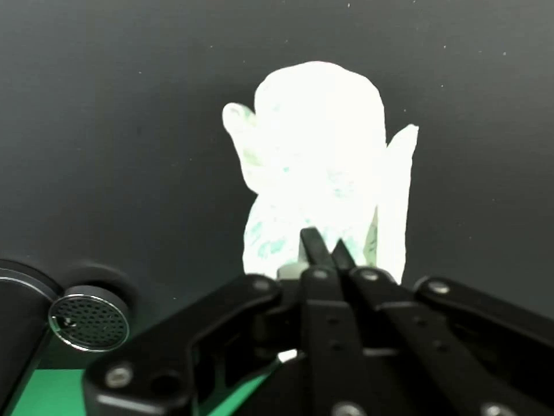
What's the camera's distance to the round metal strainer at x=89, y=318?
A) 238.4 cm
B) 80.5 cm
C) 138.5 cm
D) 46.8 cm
D
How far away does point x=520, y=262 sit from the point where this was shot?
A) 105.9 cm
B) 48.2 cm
B
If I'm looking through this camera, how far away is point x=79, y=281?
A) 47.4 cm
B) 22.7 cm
A
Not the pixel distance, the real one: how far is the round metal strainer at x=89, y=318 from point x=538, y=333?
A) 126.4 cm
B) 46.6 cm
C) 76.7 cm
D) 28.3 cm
B
